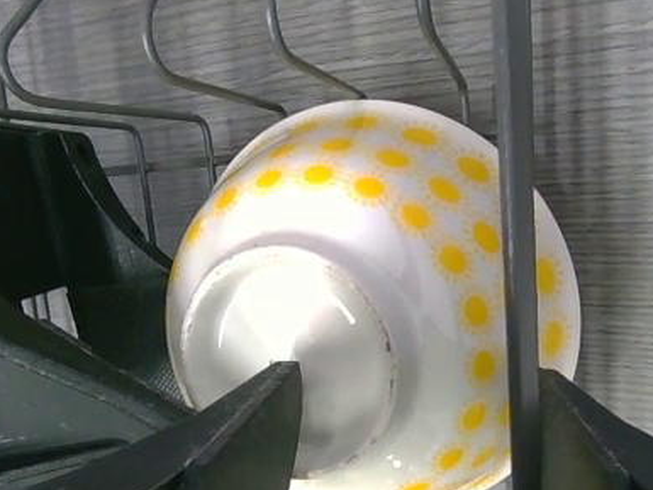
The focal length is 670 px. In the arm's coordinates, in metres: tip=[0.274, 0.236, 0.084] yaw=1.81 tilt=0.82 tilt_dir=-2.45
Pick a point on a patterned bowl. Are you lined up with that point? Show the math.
Patterned bowl: pixel (340, 251)
Going straight down, the gripper lands at: (407, 386)
Error right in the image ≈ -0.008 m
Error up in the image ≈ 0.031 m
Image right, in the arm's axes = (cos(yaw), sin(yaw)) = (cos(1.81), sin(1.81)) = (-0.237, 0.972)
Image up, in the arm's axes = (-sin(yaw), cos(yaw)) = (-0.972, -0.237)
Move = error right · image right + error up · image up = -0.008 · (-0.237, 0.972) + 0.031 · (-0.972, -0.237) = (-0.028, -0.015) m
New position = tip + move = (0.274, 0.236) + (-0.028, -0.015) = (0.246, 0.221) m
Length of the move = √((-0.028)² + (-0.015)²) = 0.032 m
Lined up (within 0.02 m)? 0.032 ≥ 0.02, so no
